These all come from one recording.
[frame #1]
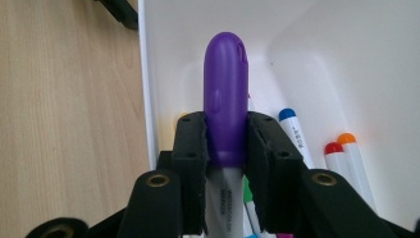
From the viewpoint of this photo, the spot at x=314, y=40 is 0.25 metres away.
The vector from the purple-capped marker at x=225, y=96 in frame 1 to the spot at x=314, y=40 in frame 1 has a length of 0.19 metres.
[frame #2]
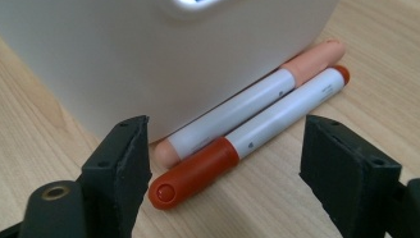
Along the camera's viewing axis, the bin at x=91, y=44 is 0.08 metres out.
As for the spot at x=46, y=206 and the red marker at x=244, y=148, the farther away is the red marker at x=244, y=148.
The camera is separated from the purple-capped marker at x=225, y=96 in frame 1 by 0.10 metres.
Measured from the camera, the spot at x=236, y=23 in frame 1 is 0.23 metres away.
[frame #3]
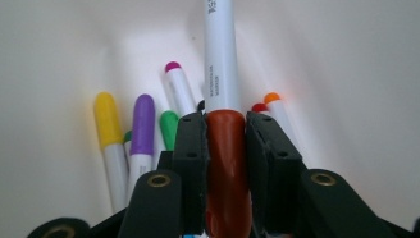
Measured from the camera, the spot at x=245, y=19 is 0.26 metres away.
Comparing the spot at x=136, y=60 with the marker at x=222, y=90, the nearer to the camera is the marker at x=222, y=90.
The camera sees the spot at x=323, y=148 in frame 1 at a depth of 0.24 metres.
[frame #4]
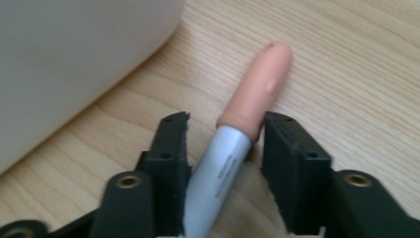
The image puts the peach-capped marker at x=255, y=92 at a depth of 0.10 metres.
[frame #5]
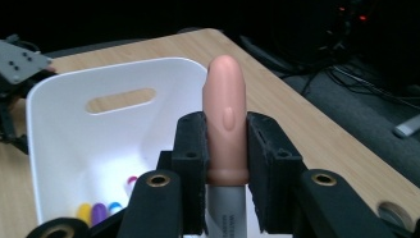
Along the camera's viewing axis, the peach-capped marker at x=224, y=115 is 0.10 metres out.
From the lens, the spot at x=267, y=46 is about 1.79 metres away.
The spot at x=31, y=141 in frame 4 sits 0.10 metres from the camera.
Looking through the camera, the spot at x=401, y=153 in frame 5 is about 1.47 metres away.
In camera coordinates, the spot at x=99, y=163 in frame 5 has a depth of 0.36 metres.
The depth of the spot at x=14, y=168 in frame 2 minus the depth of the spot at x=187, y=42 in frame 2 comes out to 0.05 metres.
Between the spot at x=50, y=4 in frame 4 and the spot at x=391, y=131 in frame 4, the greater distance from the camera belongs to the spot at x=391, y=131 in frame 4.
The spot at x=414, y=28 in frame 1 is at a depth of 0.19 metres.
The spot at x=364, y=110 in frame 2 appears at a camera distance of 0.17 metres.
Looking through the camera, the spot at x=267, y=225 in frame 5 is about 0.08 metres away.
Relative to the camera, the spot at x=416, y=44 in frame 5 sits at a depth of 1.52 metres.
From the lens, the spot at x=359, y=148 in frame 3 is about 0.19 metres away.
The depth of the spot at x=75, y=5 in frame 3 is 0.20 metres.
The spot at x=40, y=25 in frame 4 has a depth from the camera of 0.07 metres.
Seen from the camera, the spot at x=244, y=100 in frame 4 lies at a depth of 0.09 metres.
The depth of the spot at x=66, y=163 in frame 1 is 0.22 metres.
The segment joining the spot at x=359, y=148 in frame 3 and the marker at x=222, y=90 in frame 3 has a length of 0.13 metres.
